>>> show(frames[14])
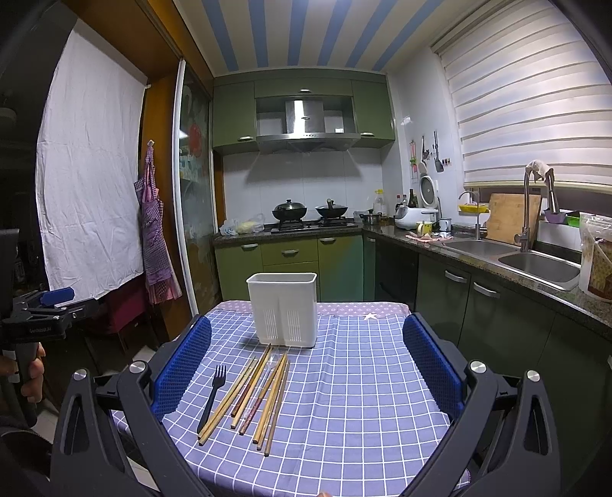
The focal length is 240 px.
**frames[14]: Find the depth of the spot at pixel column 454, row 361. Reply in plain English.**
Around 0.07 metres.

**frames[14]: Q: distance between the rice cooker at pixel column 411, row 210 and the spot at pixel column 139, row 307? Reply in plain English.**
Best guess: 2.08 metres.

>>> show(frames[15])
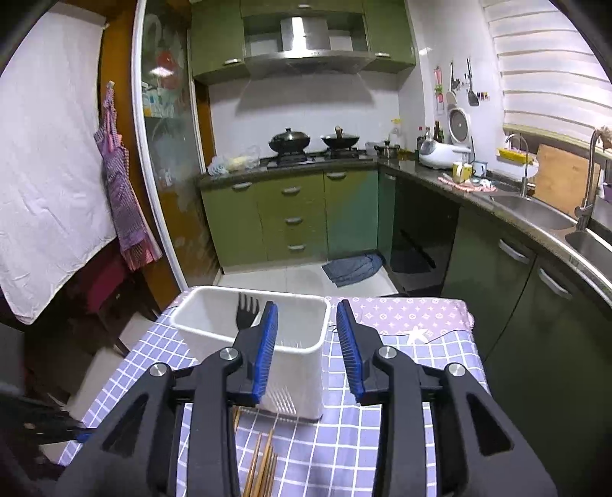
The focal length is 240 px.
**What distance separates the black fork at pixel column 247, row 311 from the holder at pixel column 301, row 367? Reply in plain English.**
Roughly 0.09 metres.

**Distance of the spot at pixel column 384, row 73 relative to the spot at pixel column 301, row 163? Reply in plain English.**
Just about 1.30 metres.

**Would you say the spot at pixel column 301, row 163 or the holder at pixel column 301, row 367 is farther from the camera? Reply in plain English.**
Farther: the spot at pixel column 301, row 163

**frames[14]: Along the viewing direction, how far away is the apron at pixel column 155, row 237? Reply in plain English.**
It's roughly 1.24 metres from the lens.

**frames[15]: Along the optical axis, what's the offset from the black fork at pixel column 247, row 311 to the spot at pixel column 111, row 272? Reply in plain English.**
It's 0.81 metres deeper.

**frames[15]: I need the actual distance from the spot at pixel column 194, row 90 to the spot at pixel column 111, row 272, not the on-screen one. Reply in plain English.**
About 1.43 metres apart.

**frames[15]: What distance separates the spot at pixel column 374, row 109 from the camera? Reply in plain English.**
1.81 metres from the camera.

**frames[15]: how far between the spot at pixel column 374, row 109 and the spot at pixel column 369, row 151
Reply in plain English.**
roughly 0.44 metres

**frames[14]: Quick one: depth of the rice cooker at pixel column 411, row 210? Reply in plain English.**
About 1.59 metres.

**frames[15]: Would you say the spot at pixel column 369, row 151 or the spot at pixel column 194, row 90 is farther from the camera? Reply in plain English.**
The more distant is the spot at pixel column 369, row 151.

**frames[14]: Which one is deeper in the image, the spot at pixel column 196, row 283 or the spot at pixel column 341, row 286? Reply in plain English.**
The spot at pixel column 341, row 286, by depth.

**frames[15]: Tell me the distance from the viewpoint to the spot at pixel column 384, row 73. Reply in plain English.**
Approximately 1.64 metres.

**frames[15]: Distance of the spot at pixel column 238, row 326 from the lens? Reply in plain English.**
It's 0.25 metres away.

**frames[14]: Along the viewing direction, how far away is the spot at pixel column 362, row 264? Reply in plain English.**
Approximately 2.06 metres.

